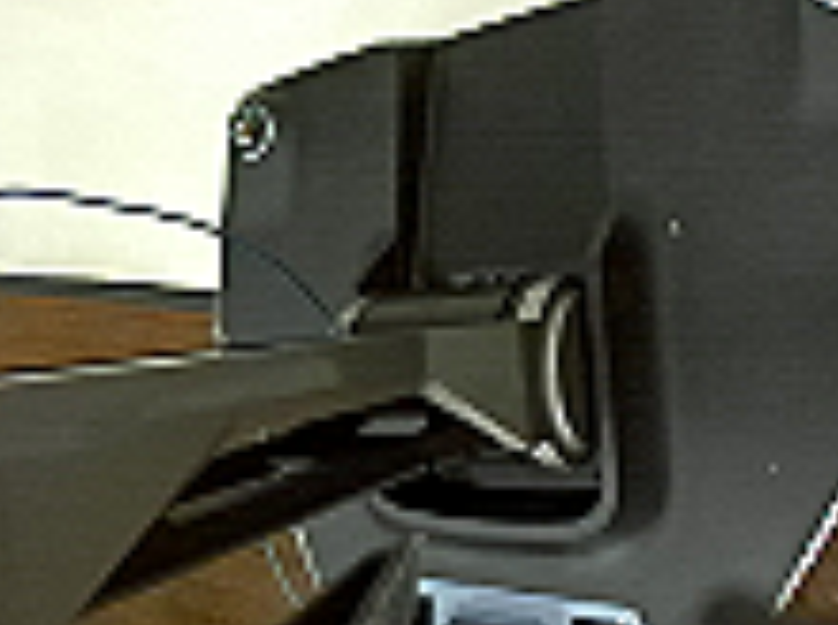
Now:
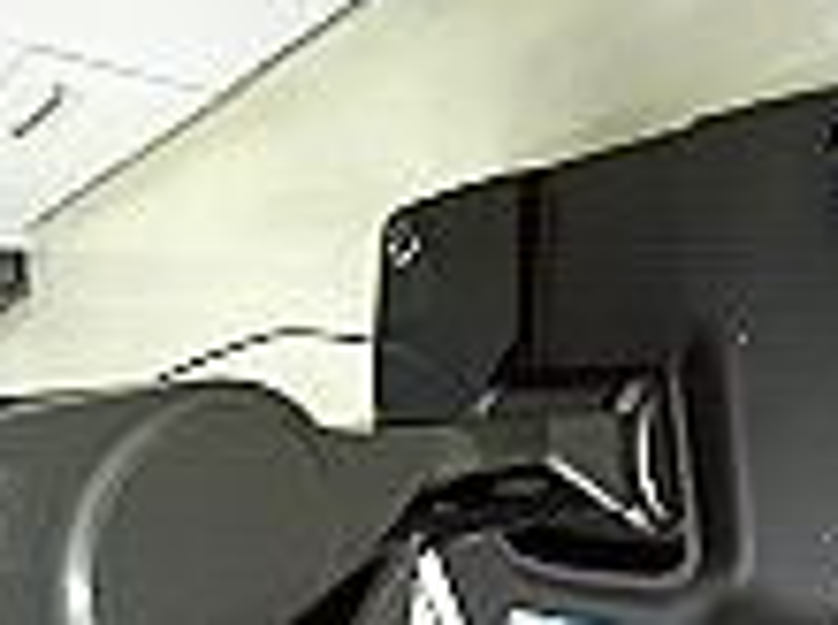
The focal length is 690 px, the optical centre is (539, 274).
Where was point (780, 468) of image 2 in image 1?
[720, 384]
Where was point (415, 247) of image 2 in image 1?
[269, 134]
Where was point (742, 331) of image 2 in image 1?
[675, 216]
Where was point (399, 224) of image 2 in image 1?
[252, 106]
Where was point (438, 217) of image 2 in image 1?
[298, 98]
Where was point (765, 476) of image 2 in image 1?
[701, 394]
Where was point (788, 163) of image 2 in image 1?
[737, 6]
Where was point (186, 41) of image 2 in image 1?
out of view
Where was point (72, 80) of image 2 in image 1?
out of view
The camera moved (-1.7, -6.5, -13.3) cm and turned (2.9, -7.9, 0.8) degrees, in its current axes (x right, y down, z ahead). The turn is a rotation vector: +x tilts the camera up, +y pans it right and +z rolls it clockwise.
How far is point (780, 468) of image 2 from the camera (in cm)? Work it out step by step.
Same point in image 1: (720, 384)
Lens distortion: small
Corrected for the turn = (720, 384) rotated by (-2.9, 7.9, -0.8) degrees = (830, 423)
Parallax in x = 830 - 780 = 50 px
Pixels from centre = 830 - 539 = 291 px
Depth = (focal length × move right - pixels from centre × move ahead) / parallax = (690 × (-1.7) - 291 × (-13.3)) / 50 = (-1173 - (-3870.3)) / 50 = 2697.3 / 50 = 53.9 cm
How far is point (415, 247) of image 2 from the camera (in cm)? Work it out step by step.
Same point in image 1: (269, 134)
Lens distortion: small
Corrected for the turn = (269, 134) rotated by (-2.9, 7.9, -0.8) degrees = (374, 178)
Parallax in y = 178 - 247 = -69 px
Pixels from centre = 178 - 274 = -96 px
Depth = (focal length × move down - pixels from centre × move ahead) / parallax = (690 × (-6.5) - (-96) × (-13.3)) / (-69) = (-4485 - 1276.8) / (-69) = -5761.8 / (-69) = 83.5 cm
